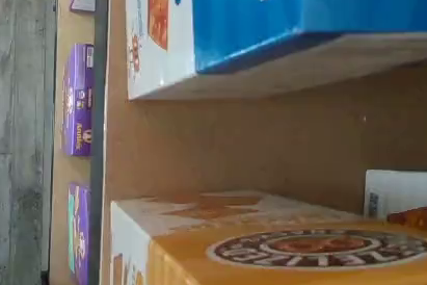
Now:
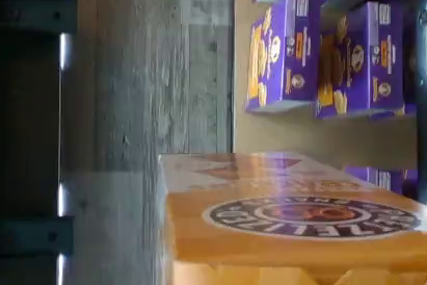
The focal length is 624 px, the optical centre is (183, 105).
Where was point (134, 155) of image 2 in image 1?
out of view
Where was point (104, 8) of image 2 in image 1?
out of view
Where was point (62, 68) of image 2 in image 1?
out of view
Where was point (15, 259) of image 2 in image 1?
out of view
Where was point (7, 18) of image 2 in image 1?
out of view
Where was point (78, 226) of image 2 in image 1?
out of view
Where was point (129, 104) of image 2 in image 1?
out of view
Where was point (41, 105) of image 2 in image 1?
out of view
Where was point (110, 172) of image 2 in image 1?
out of view
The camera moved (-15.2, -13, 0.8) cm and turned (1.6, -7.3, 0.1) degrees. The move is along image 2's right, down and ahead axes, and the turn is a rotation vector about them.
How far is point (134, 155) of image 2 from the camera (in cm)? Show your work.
Same point in image 1: out of view, so can't triangulate
Depth ≈ 103.1 cm
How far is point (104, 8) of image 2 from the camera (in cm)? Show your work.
Same point in image 1: out of view, so can't triangulate
Depth ≈ 105.0 cm
